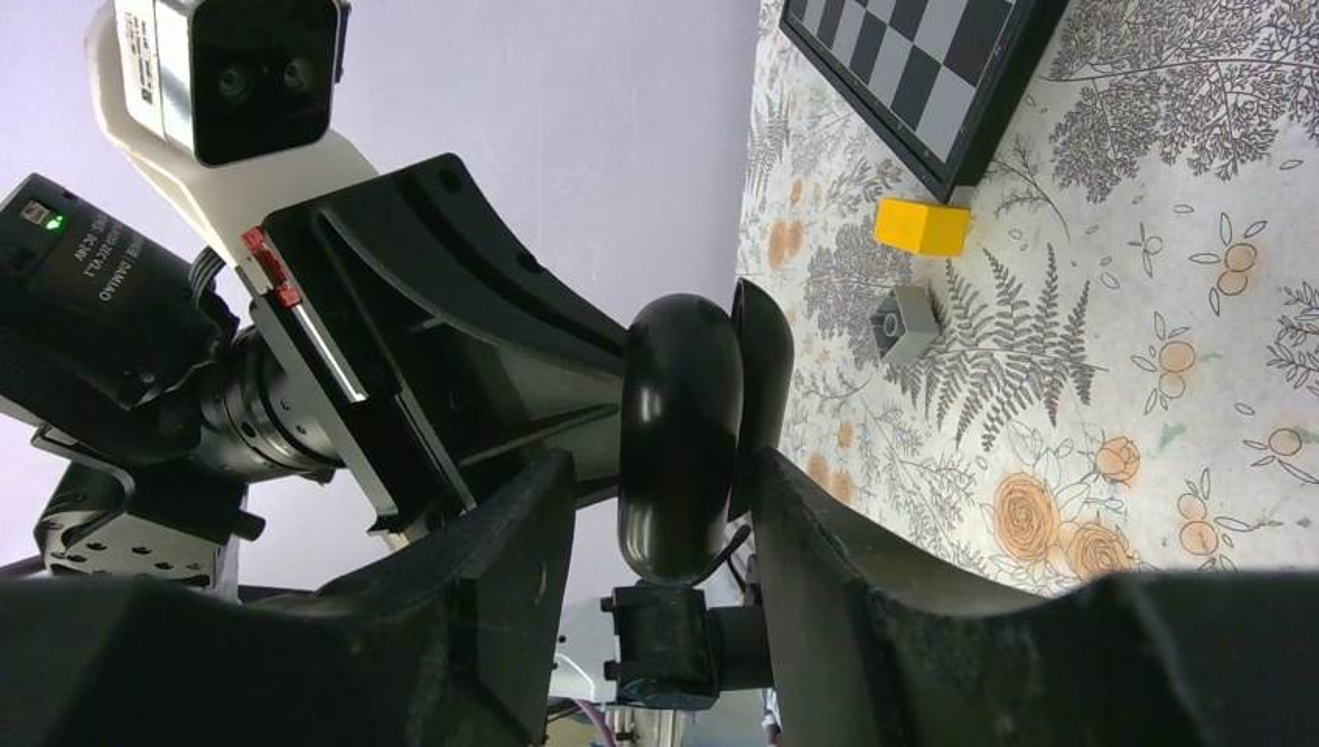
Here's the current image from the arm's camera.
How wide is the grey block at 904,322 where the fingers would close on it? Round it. 3 centimeters
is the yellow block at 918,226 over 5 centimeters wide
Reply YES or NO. NO
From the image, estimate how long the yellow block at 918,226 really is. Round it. 5 centimeters
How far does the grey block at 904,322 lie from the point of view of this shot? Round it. 36 centimeters
